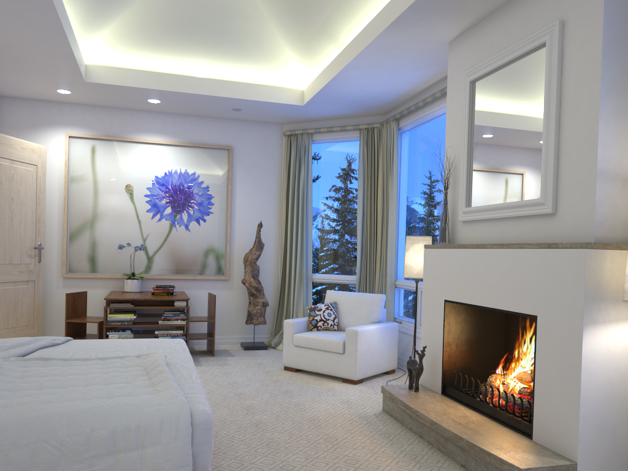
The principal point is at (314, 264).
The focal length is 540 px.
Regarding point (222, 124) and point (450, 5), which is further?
point (222, 124)

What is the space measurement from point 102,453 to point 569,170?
7.62ft

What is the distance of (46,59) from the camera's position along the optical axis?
13.9 ft

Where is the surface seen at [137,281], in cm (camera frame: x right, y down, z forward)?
(-180, 18, 555)

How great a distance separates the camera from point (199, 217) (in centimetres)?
589

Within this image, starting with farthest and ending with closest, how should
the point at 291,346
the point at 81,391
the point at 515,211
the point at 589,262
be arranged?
the point at 291,346 > the point at 515,211 > the point at 589,262 > the point at 81,391

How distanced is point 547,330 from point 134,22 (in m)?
4.09

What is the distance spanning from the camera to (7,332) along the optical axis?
16.1ft

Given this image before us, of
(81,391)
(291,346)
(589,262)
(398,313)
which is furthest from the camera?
(398,313)

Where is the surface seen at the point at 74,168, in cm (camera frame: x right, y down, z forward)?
(-243, -98, 552)

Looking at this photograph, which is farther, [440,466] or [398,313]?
[398,313]

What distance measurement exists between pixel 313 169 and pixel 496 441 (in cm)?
403

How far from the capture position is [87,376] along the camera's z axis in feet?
6.89

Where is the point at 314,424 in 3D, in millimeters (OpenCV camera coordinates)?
(6, 983, 3335)

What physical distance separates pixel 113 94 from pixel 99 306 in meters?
2.12

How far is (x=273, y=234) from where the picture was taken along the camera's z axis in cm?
614

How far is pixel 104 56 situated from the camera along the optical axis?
4.86 metres

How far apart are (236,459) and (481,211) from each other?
1959 mm

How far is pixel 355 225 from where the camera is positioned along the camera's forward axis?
5835 millimetres

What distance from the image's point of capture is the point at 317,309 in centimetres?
493

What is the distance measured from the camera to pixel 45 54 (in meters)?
4.12

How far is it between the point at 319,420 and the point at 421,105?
2837 millimetres

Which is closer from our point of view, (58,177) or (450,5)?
(450,5)
